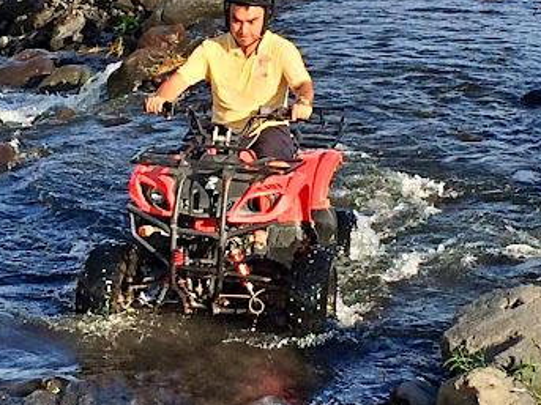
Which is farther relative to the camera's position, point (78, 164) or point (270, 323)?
point (78, 164)

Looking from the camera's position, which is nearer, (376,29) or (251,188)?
(251,188)

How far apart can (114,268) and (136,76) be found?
626cm

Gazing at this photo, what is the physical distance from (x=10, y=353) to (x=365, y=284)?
2.77 metres

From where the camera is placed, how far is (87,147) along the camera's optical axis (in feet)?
39.8

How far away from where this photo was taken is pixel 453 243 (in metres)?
9.58

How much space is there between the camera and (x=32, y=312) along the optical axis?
27.2ft

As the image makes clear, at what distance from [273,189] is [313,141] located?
7.34ft

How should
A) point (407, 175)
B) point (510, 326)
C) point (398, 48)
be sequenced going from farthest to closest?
1. point (398, 48)
2. point (407, 175)
3. point (510, 326)

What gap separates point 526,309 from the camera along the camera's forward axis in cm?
704

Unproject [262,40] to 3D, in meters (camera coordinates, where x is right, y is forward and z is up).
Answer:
(-0.06, 8.59, 1.22)

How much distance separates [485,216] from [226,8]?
3.24 m

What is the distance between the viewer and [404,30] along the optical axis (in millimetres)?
16286

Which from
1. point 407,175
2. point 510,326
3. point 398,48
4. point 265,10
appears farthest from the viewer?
point 398,48

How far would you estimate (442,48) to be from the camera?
608 inches

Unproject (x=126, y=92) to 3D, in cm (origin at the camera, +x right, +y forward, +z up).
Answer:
(-173, 1371, 133)

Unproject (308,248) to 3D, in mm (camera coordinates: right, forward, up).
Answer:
(261, 7898, -316)

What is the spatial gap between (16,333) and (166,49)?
718 centimetres

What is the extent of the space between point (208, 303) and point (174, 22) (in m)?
8.74

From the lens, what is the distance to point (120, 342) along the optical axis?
778 centimetres

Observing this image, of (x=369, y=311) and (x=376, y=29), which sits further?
(x=376, y=29)

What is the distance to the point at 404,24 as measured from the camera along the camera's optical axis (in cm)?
1662

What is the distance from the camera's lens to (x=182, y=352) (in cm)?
769
